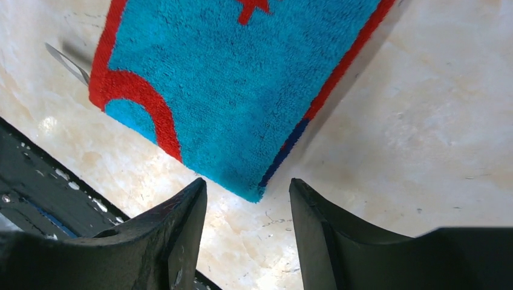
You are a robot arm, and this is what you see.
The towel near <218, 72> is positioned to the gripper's left.
